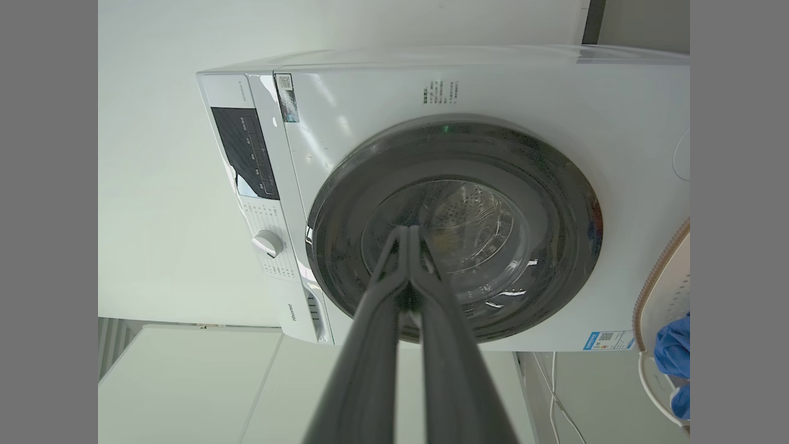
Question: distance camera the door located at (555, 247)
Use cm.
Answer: 48.6 centimetres.

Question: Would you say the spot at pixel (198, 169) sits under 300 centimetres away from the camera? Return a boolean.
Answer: True

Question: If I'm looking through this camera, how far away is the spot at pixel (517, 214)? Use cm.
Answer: 50.8 centimetres.

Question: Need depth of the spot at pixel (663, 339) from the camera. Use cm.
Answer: 43.0 centimetres.

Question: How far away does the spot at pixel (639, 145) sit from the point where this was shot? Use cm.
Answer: 42.6 centimetres.

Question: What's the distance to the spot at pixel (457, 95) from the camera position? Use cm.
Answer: 40.8 centimetres.

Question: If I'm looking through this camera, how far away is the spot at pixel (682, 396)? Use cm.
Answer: 38.7 centimetres.

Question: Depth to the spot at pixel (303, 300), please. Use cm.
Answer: 65.9 centimetres.

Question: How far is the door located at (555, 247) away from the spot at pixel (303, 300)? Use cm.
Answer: 50.6 centimetres.

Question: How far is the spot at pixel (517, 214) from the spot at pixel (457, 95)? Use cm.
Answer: 22.3 centimetres.

